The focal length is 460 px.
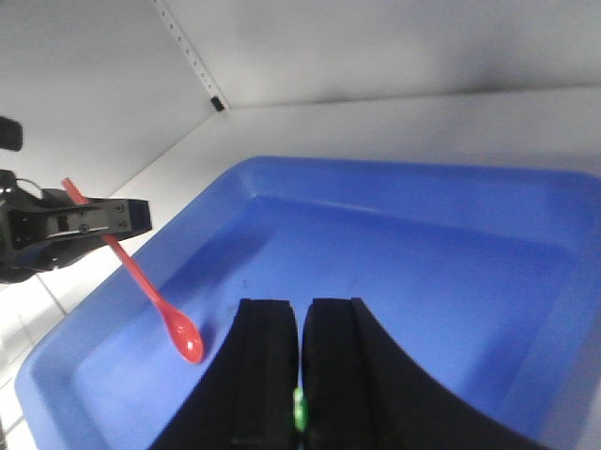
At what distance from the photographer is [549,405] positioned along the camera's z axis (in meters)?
0.158

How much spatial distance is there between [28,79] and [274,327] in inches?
23.29

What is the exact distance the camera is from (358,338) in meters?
0.098

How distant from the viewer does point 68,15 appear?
58.0 cm

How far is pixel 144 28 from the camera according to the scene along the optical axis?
25.10 inches

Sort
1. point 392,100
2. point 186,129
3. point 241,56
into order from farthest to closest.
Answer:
point 186,129 > point 241,56 > point 392,100

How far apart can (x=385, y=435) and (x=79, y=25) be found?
651mm

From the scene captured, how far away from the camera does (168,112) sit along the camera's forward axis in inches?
26.85

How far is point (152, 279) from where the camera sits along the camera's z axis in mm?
379

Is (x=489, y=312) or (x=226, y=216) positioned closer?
(x=489, y=312)

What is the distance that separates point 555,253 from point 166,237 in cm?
28.3

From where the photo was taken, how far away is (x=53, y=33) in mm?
572

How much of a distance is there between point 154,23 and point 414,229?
0.519 meters

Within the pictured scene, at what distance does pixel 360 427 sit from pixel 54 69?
2.063ft

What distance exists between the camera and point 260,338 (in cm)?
9.8

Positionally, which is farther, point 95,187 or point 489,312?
point 95,187

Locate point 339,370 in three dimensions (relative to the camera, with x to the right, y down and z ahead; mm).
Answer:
(8, 31, 90)

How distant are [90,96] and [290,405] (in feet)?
2.059

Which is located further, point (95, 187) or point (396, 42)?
point (95, 187)

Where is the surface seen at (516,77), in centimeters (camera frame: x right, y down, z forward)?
(17.4, -10.6, 37.5)

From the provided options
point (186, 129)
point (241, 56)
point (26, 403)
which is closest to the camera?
point (26, 403)

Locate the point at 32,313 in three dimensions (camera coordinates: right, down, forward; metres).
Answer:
(-0.274, 0.107, 0.479)

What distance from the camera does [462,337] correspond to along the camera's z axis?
22.1 centimetres
